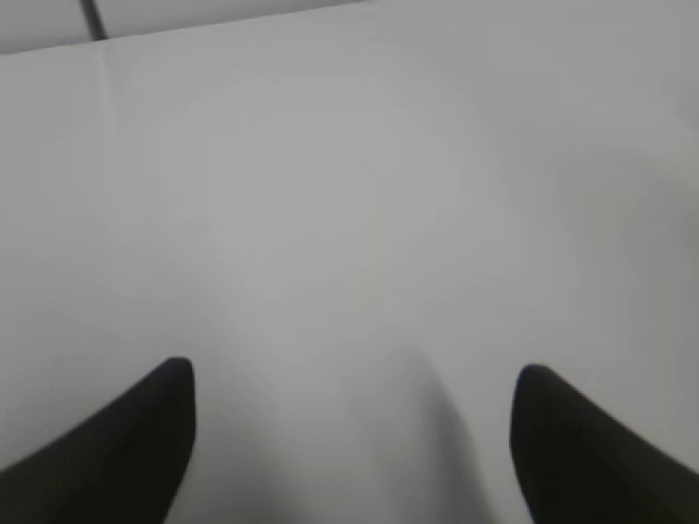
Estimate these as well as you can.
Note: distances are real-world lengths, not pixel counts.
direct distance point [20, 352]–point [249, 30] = 241mm
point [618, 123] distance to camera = 274mm
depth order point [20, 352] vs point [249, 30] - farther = point [249, 30]
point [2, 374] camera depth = 159mm
